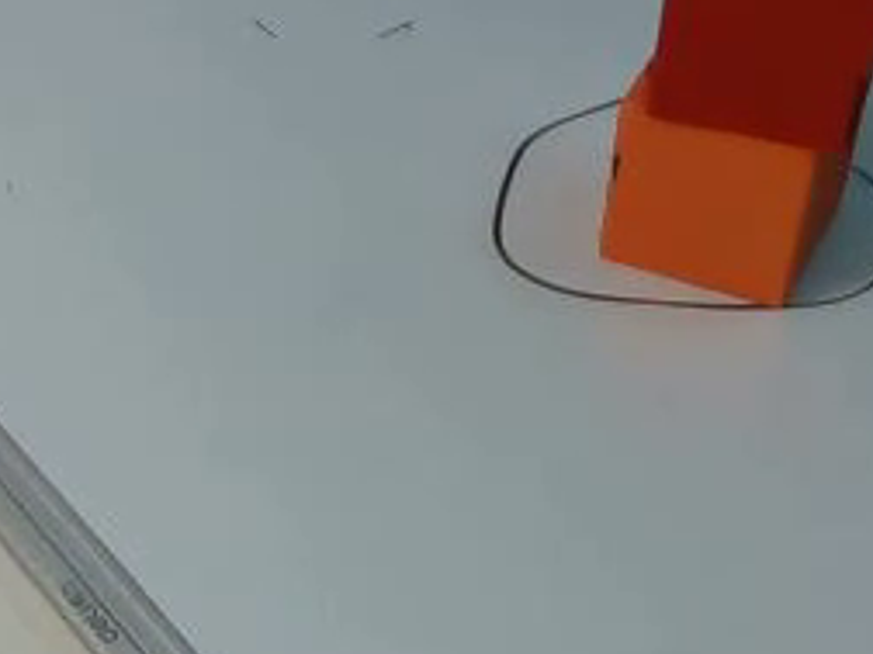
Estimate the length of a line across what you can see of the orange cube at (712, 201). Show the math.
True span ≈ 5.5 cm
Edges: (613, 160), (815, 244)
Apparent span = sqrt((815 - 613)^2 + (244 - 160)^2) = 219 px
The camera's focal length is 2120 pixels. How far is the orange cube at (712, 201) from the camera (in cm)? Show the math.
Depth = focal length * true span / apparent span = 2120 * 5.5 / 219 = 53.2 cm
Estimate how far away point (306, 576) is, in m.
0.503
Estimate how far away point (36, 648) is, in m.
0.497
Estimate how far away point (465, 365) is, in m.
0.546
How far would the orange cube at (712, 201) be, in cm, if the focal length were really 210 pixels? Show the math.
Depth = focal length * true span / apparent span = 210 * 5.5 / 219 = 5.3 cm
